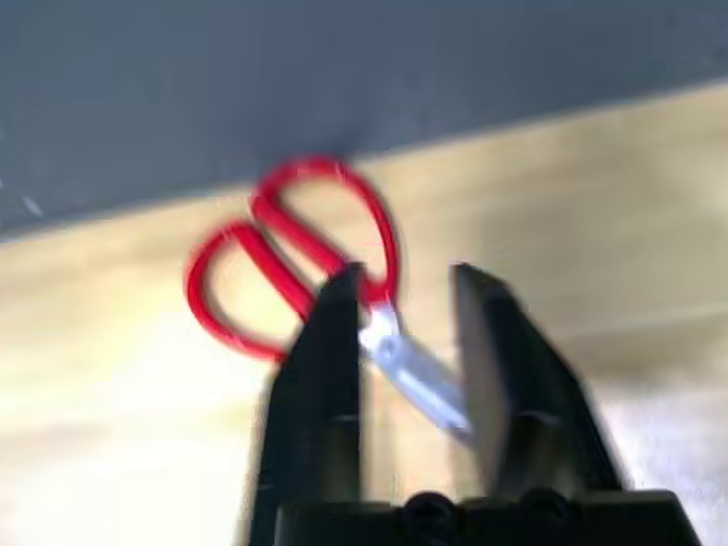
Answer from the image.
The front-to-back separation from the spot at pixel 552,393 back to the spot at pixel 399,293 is 0.14 m.
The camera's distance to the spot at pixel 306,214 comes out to 0.24 m.
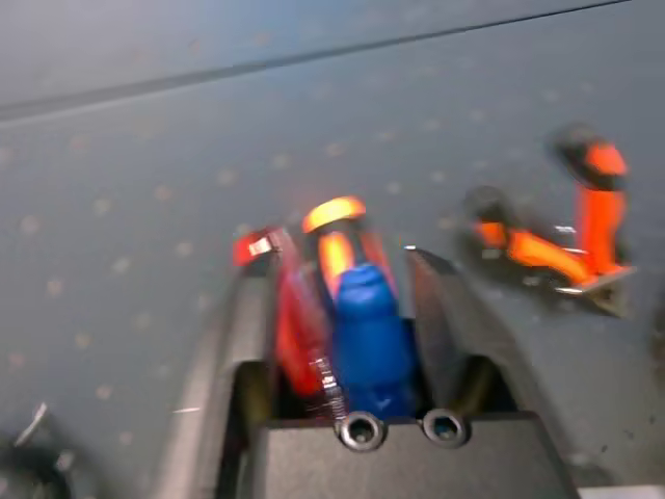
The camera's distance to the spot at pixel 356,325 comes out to 0.12 m.
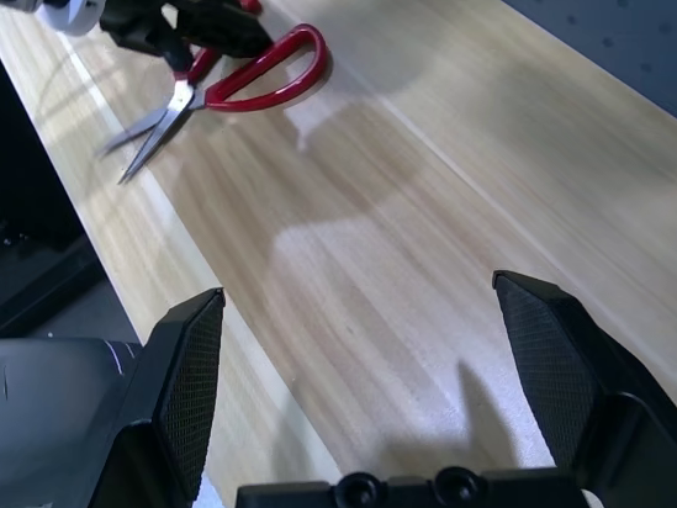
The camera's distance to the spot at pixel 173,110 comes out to 0.31 m.
